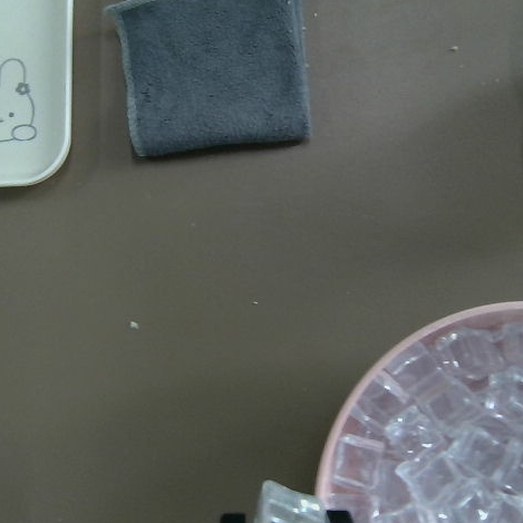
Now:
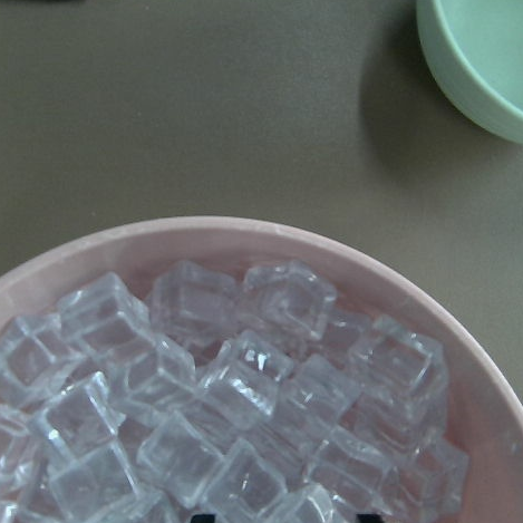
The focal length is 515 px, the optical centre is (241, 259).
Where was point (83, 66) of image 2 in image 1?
[317, 190]
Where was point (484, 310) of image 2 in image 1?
out of view
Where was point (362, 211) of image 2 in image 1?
out of view
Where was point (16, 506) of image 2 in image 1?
[383, 499]
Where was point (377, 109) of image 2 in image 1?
out of view
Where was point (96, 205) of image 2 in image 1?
[347, 287]
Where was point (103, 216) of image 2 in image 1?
[353, 294]
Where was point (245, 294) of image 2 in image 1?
[505, 342]
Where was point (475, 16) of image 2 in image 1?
out of view
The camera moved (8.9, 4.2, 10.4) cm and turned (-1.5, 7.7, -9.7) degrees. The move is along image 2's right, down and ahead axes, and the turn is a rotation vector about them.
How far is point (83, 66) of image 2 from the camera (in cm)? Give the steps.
Match in image 1: (317, 190)
Lens distortion: small
Corrected for the turn = (317, 190) rotated by (1.5, -7.7, 9.7) degrees = (259, 185)
Parallax in x = 259 - 83 = 176 px
Pixels from centre = 259 - 241 = 18 px
Depth = (focal length · move right - pixels from centre · move ahead) / parallax = (515 · 8.9 - 18 · 10.4) / 176 = (4583.5 - 187.2) / 176 = 4396.3 / 176 = 25.0 cm
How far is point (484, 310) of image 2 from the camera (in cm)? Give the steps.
Match in image 1: out of view, so can't triangulate
Depth by eye ≈ 24.8 cm
